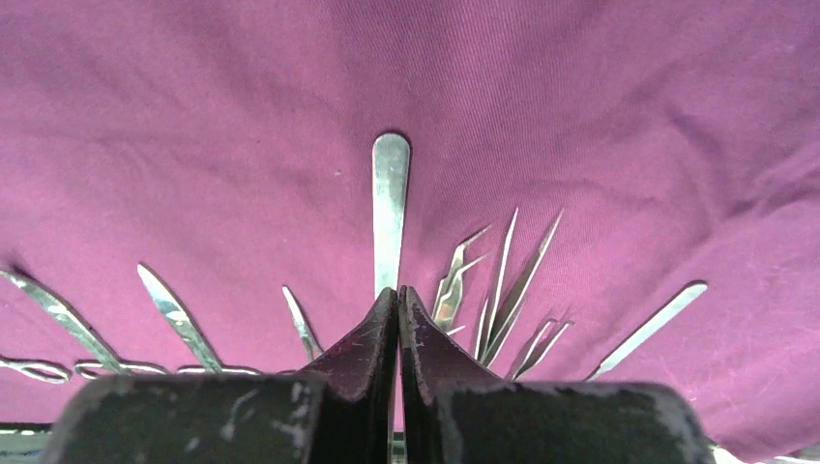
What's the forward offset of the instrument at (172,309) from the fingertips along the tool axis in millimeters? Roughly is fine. 19 millimetres
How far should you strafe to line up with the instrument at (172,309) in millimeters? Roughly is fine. Left: 108 millimetres
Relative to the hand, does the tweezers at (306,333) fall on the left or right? Left
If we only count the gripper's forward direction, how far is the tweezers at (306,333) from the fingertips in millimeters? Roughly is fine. 19 millimetres
